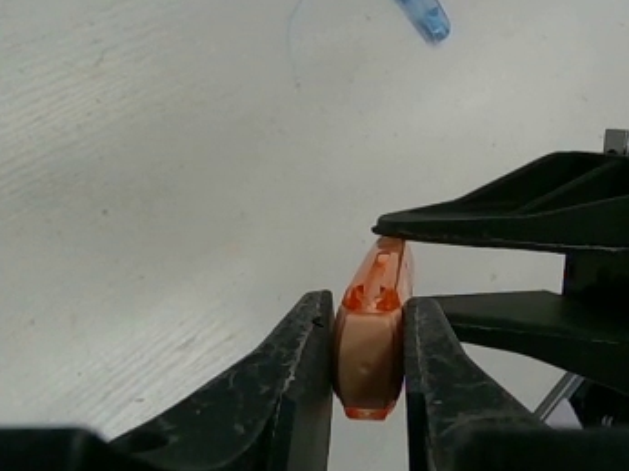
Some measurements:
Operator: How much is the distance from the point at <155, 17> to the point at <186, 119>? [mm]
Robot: 58
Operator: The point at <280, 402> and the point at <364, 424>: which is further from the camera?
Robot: point at <364, 424>
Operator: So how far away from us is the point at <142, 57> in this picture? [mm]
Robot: 401
